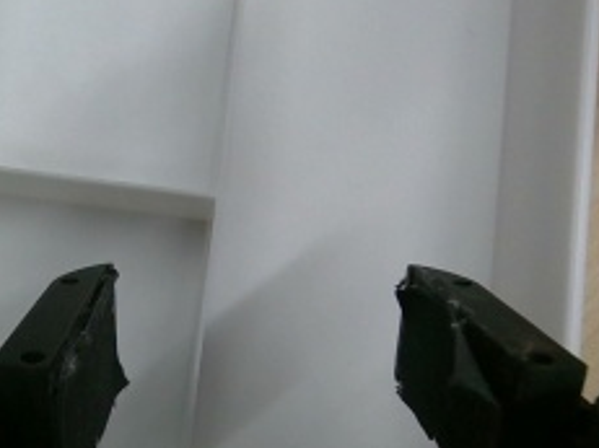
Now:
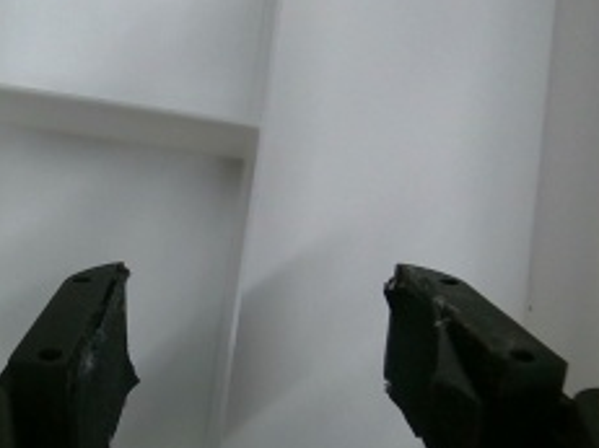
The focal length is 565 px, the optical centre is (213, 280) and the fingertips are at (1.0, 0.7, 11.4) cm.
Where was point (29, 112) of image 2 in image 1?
out of view
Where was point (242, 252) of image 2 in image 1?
[204, 291]
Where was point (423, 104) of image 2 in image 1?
[382, 154]
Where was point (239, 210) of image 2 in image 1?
[202, 262]
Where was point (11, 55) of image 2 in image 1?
out of view
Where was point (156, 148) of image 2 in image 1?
[122, 213]
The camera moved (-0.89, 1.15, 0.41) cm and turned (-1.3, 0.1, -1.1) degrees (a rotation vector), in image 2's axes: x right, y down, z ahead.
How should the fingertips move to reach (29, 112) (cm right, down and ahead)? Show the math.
In image 1: out of view, so can't triangulate
Depth ≈ 12.9 cm
Right of the camera = (x - centre x) × depth / focal length = (29 - 213) × 12.9 / 565 = -4.2 cm
Down from the camera = (y - centre y) × depth / focal length = (112 - 280) × 12.9 / 565 = -3.8 cm
From the fingertips = (right, down, depth) - fingertips = (-4.2, -3.8, 12.9) - (1.0, 0.7, 11.4) = (-5.2, -4.5, 1.5) cm
Between the fingers? no
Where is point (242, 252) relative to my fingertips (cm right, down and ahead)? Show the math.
In image 1: (204, 291)
Lens distortion: small
Without the rotation = (204, 291) rotated by (1.3, -0.1, 1.1) degrees = (203, 278)
Disparity in x = 203 - 242 = -39 px
Pixels from centre = 203 - 213 = -10 px
Depth = (focal length × move right - pixels from centre × move ahead) / disparity = (565 × (-0.89) - (-10) × 0.41) / (-39) = (-502.85 - (-4.1)) / (-39) = -498.75 / (-39) = 12.8 cm
Right of the camera = (x - centre x) × depth / focal length = (242 - 213) × 12.8 / 565 = 0.7 cm
Down from the camera = (y - centre y) × depth / focal length = (252 - 280) × 12.8 / 565 = -0.6 cm
From the fingertips = (right, down, depth) - fingertips = (0.7, -0.6, 12.8) - (1.0, 0.7, 11.4) = (-0.3, -1.3, 1.4) cm
Between the fingers? no
